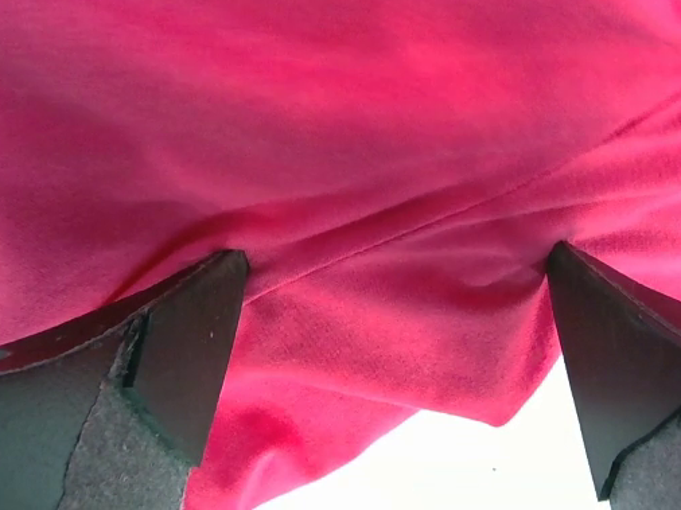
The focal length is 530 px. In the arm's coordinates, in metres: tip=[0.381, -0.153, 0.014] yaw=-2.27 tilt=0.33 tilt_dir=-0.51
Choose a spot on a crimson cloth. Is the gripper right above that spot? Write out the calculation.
Crimson cloth: at (386, 80)
Where the gripper would land: (393, 254)
Offset right in the image ≈ -0.001 m
Offset up in the image ≈ 0.055 m
Image right, in the arm's axes = (cos(yaw), sin(yaw)) = (cos(-2.27), sin(-2.27)) = (-0.644, -0.765)
Image up, in the arm's axes = (-sin(yaw), cos(yaw)) = (0.765, -0.644)
Move = offset right × image right + offset up × image up = -0.001 × (-0.644, -0.765) + 0.055 × (0.765, -0.644) = (0.043, -0.035) m
Goal = tip + move = (0.381, -0.153) + (0.043, -0.035) = (0.424, -0.188) m
Length of the move = √(0.043² + (-0.035)²) = 0.055 m
Lined up (within 0.02 m)? 0.055 ≥ 0.02, so no
